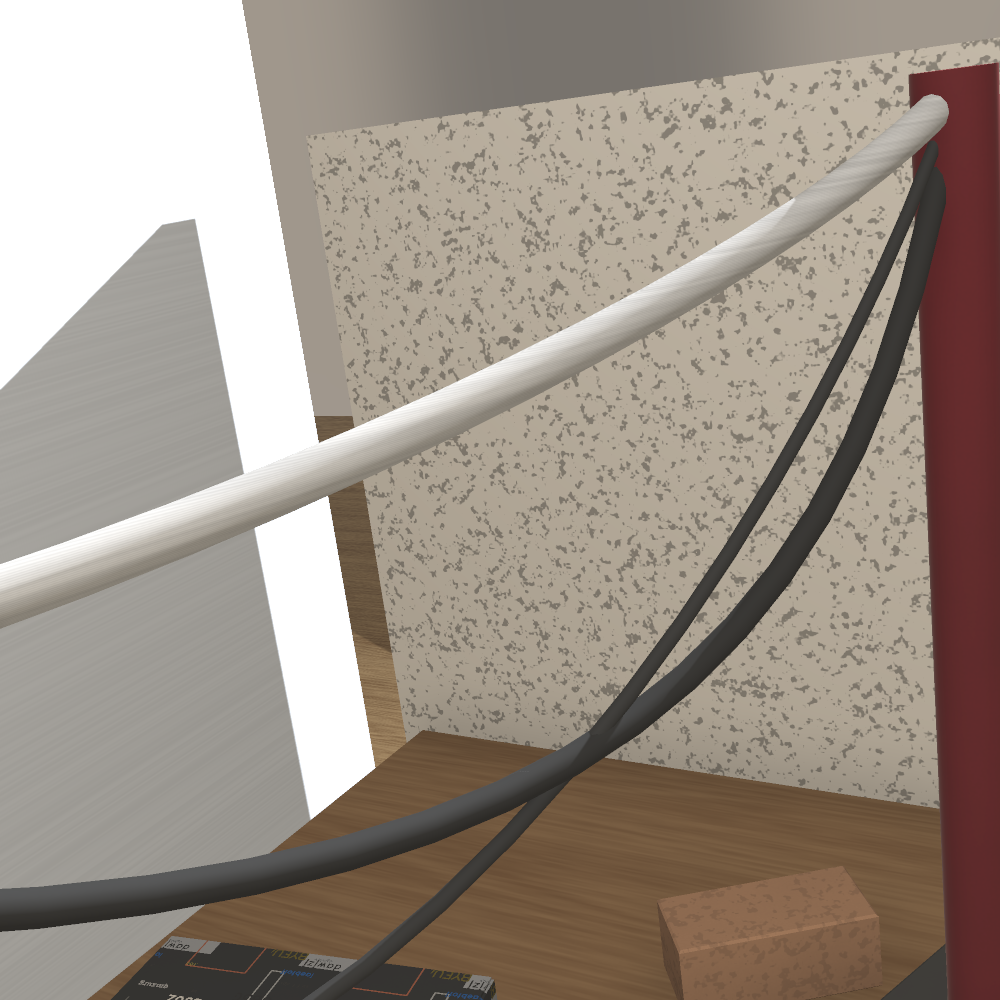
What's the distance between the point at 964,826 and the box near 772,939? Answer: Approximately 107 mm
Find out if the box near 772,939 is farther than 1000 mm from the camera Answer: No
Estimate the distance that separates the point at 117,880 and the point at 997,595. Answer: Approximately 233 mm
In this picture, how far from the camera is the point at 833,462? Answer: Approximately 300 mm
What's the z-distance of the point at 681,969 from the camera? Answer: Approximately 436 mm
